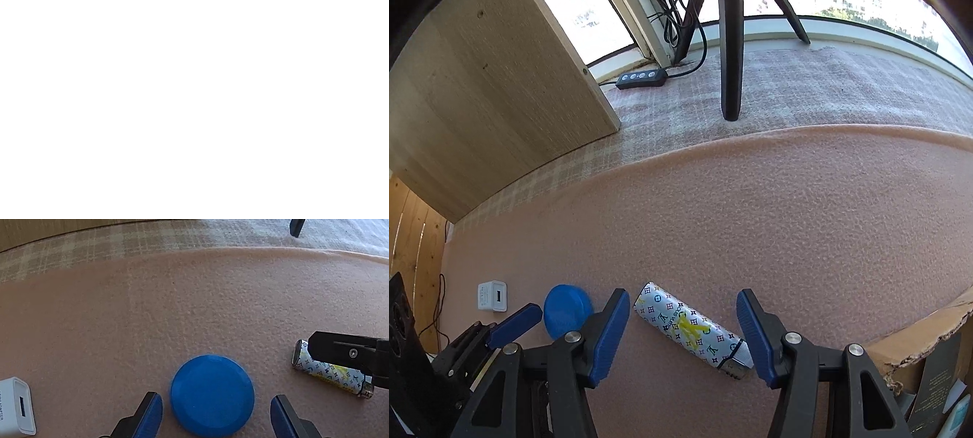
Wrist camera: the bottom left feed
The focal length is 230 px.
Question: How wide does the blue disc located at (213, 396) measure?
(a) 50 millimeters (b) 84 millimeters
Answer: a

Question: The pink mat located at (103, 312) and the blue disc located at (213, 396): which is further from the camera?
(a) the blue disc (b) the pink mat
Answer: b

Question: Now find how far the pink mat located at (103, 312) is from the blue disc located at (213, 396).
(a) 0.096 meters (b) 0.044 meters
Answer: a

